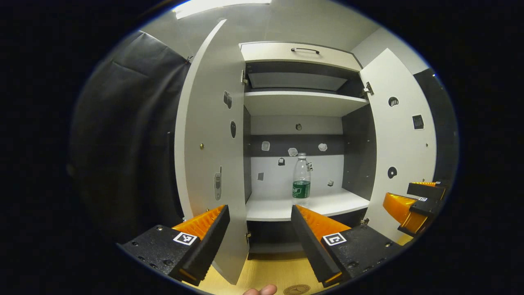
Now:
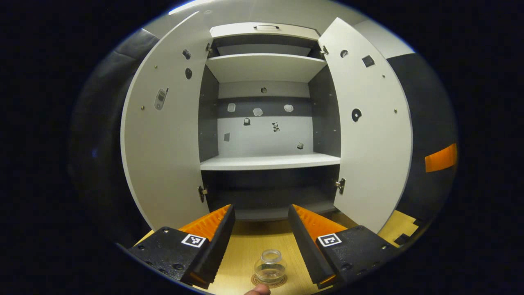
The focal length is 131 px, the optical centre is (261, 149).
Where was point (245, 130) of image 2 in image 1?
[279, 170]
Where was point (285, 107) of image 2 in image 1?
[319, 146]
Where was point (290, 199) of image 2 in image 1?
hidden
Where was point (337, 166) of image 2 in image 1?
[365, 209]
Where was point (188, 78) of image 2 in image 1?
[233, 135]
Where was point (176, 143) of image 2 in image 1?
[232, 217]
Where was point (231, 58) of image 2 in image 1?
[269, 96]
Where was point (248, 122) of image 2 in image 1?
[282, 162]
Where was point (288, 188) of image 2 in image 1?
hidden
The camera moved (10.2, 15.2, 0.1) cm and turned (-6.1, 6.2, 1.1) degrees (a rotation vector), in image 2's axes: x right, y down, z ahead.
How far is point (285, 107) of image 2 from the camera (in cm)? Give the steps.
Same point in image 1: (319, 146)
Lens distortion: too large to triangulate
Estimated depth ≈ 62.8 cm
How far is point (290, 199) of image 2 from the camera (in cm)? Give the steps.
Same point in image 1: hidden, so can't triangulate
Estimated depth ≈ 48.0 cm
